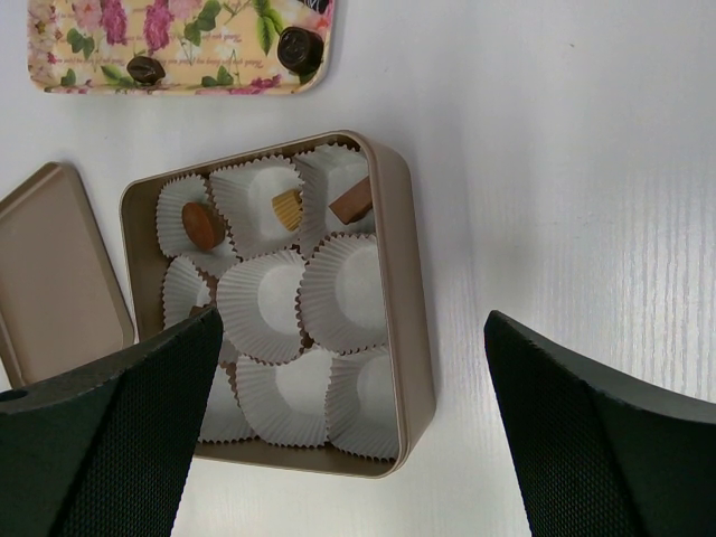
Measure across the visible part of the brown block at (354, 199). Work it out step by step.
True span ≈ 1.8 cm
Edge pixels: (347, 190), (365, 214)
Span in the image = √((365 - 347)² + (214 - 190)²) = 30 px
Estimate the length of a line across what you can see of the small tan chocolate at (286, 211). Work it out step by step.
True span ≈ 2.5 cm
Edge pixels: (286, 191), (286, 229)
Span in the image = 229 - 191 = 38 px
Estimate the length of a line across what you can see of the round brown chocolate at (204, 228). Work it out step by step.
True span ≈ 3.7 cm
Edge pixels: (185, 204), (217, 244)
Span in the image = √((217 - 185)² + (244 - 204)²) = 51 px
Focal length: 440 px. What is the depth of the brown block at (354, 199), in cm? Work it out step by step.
Depth = focal length · true span / span in the image = 440 · 1.8 / 30 = 26.4 cm
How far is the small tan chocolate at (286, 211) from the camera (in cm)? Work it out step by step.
Depth = focal length · true span / span in the image = 440 · 2.5 / 38 = 28.9 cm
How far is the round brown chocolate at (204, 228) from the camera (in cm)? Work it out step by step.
Depth = focal length · true span / span in the image = 440 · 3.7 / 51 = 31.9 cm
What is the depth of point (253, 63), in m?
0.301
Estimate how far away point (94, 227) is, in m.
0.381
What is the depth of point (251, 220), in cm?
30.9
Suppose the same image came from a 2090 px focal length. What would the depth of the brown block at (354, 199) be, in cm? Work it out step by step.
Depth = focal length · true span / span in the image = 2090 · 1.8 / 30 = 125.4 cm
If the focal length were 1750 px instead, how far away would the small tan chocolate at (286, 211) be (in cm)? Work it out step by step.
Depth = focal length · true span / span in the image = 1750 · 2.5 / 38 = 115.1 cm
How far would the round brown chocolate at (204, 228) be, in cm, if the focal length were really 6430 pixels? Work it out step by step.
Depth = focal length · true span / span in the image = 6430 · 3.7 / 51 = 466.5 cm
